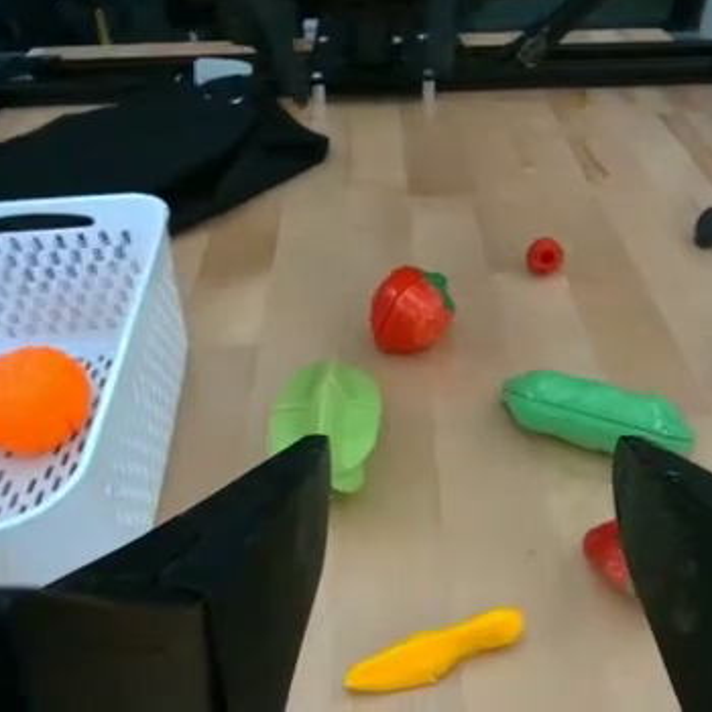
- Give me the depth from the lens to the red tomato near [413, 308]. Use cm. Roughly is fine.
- about 34cm
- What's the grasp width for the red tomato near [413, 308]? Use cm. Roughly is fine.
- about 4cm
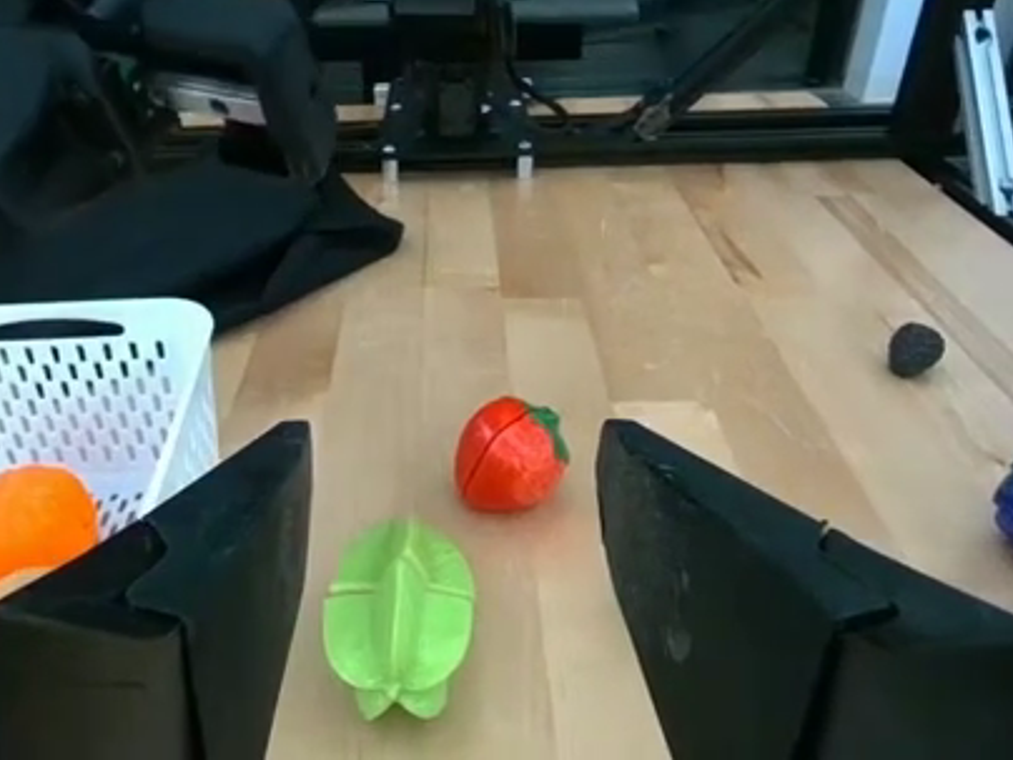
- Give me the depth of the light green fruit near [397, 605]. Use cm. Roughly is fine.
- about 25cm
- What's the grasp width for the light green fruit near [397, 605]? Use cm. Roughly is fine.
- about 5cm
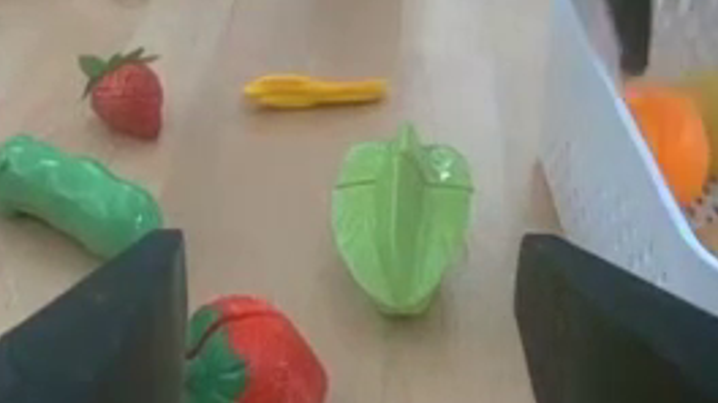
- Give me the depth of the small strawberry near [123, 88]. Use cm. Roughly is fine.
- about 39cm
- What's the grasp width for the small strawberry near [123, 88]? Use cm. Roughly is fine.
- about 3cm
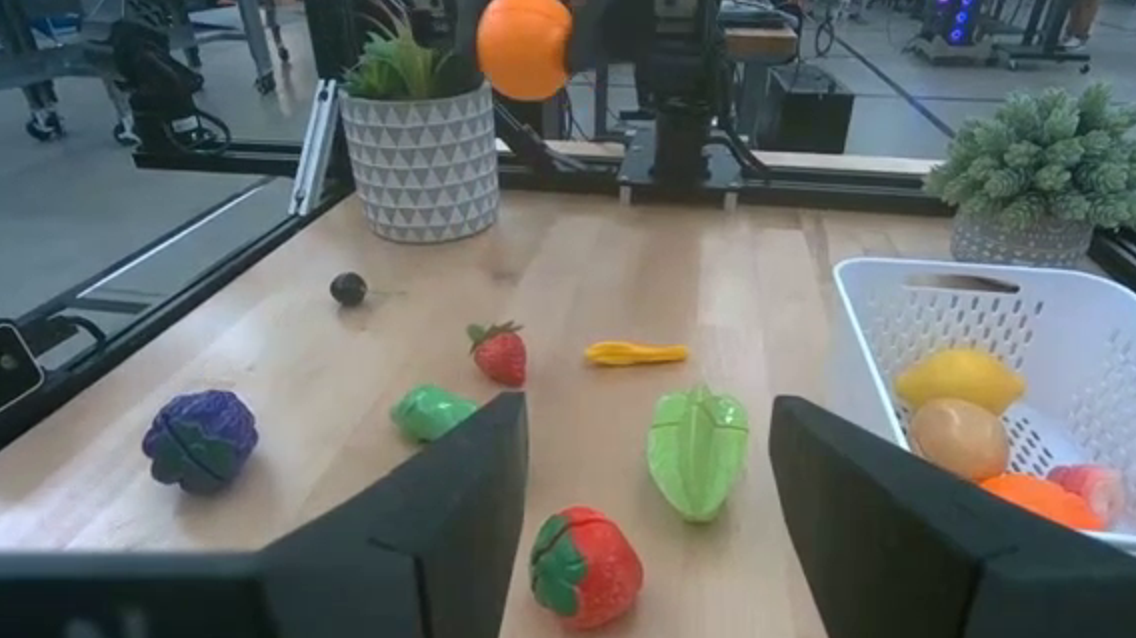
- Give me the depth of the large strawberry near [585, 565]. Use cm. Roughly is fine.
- about 25cm
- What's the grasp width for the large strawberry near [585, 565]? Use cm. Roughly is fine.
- about 4cm
